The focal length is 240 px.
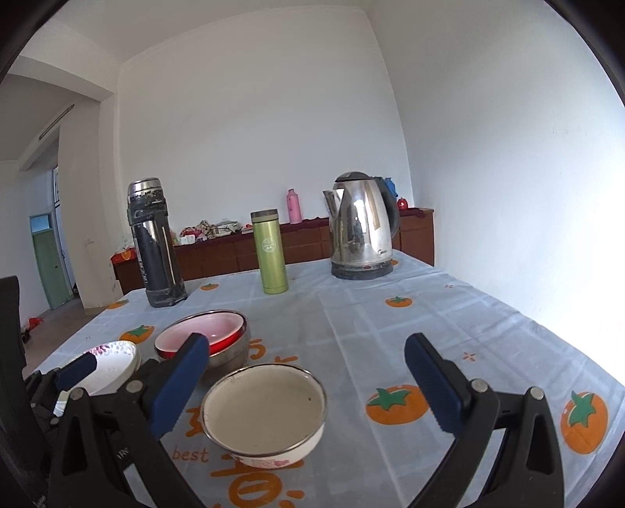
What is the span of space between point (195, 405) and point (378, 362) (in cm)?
22.1

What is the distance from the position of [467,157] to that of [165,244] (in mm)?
2080

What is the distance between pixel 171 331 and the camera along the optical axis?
0.912 ft

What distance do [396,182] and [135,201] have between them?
8.660ft

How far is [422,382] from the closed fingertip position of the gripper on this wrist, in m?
0.067

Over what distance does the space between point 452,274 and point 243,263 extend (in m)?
2.054

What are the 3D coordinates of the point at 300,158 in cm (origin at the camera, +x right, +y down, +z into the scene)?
(-5.9, -117.9, 239.3)

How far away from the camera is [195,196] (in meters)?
2.437

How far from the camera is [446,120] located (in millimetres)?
1539

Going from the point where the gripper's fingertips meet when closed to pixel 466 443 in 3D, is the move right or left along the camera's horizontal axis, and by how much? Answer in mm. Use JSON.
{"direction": "right", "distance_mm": 42}

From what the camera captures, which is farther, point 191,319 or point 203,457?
point 191,319

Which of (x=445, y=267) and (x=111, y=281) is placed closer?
(x=445, y=267)

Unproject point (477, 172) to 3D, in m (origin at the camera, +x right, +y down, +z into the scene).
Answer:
(1.339, -0.743, 1.400)

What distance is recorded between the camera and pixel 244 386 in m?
0.205

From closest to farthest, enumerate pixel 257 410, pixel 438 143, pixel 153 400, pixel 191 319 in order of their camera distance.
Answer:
pixel 153 400, pixel 257 410, pixel 191 319, pixel 438 143

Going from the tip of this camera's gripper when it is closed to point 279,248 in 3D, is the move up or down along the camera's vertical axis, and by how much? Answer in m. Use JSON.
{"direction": "up", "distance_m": 0.078}

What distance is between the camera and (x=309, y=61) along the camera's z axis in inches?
80.89

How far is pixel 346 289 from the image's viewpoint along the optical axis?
0.499 m

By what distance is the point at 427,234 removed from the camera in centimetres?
225.7

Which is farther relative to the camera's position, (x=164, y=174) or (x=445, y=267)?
(x=164, y=174)

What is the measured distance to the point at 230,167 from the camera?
237.8cm

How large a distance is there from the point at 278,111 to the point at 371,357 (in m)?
2.714

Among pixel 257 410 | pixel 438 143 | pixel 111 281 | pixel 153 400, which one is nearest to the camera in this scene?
pixel 153 400

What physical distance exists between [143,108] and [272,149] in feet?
6.375

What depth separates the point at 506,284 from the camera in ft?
4.281

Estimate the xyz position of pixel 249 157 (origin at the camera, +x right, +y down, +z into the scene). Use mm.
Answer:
(-611, -1194, 2363)

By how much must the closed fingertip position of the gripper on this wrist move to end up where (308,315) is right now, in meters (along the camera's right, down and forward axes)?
(0.004, 0.046, 0.279)
